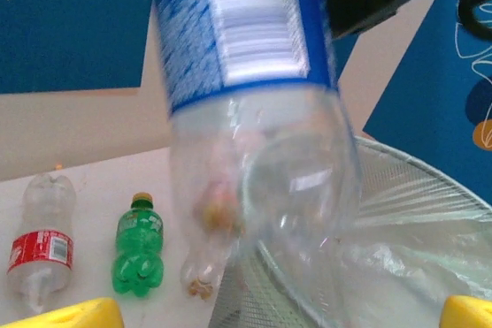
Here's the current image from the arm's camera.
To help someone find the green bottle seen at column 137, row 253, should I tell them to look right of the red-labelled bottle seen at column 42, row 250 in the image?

yes

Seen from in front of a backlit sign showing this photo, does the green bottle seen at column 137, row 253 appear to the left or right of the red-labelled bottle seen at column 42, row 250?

right

